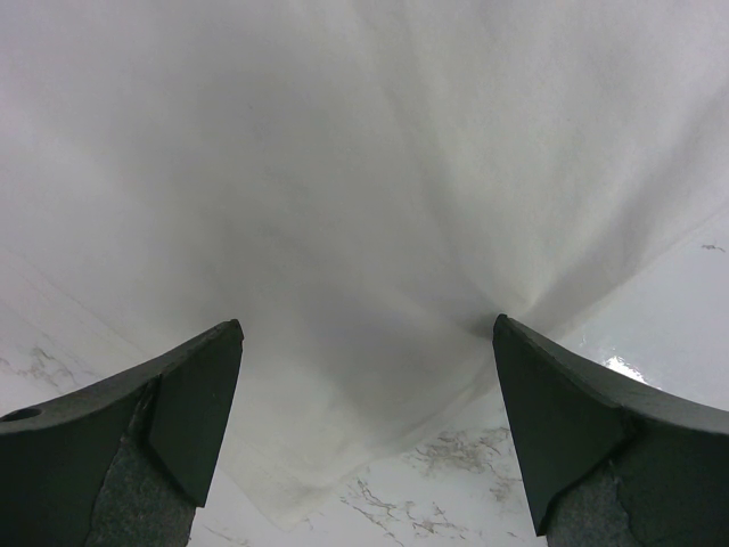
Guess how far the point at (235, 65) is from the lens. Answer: Around 12.7 centimetres.
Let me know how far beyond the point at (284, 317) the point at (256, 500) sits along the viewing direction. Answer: Around 4.1 centimetres.
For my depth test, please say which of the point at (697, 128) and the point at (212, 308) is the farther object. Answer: The point at (212, 308).
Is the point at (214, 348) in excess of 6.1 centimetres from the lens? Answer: Yep.
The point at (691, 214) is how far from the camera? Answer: Around 12.9 centimetres.
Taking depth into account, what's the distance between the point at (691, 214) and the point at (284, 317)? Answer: Around 13.2 centimetres.
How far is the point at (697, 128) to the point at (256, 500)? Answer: Around 21.5 centimetres.
